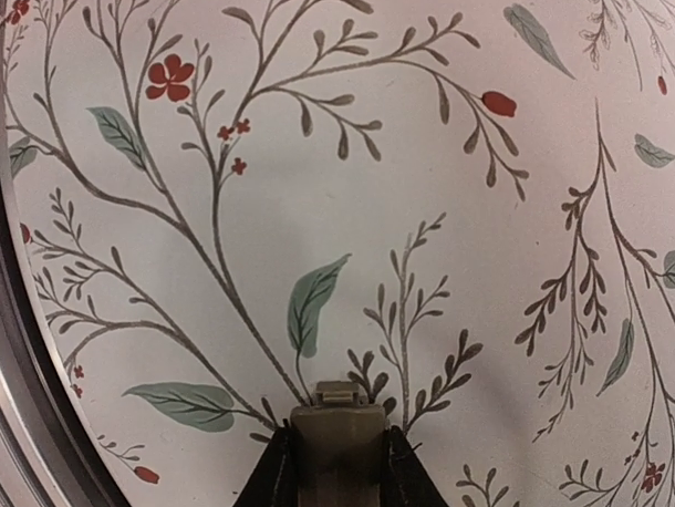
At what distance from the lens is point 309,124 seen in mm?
96

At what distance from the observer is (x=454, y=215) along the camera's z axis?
0.097 meters

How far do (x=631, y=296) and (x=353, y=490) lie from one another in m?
0.106

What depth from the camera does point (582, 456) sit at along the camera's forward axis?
10.0 cm

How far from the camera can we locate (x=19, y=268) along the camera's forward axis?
0.313 feet

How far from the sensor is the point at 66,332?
0.306 ft

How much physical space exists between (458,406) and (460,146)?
0.073m

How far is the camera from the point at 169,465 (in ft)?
0.310

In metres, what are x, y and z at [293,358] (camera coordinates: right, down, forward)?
(-0.011, 0.027, 0.096)

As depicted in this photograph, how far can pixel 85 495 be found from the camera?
0.097m

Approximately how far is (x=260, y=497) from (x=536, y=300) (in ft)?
0.287

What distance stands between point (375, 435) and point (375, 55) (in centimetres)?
10.1

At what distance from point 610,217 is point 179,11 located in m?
0.151

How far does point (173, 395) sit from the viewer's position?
9.5 centimetres

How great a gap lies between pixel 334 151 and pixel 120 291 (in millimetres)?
71

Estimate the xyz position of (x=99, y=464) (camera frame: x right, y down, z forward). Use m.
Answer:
(-0.079, 0.070, 0.095)

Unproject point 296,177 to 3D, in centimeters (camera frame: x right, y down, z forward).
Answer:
(-1.1, -2.0, 9.6)

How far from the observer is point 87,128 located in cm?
9.3
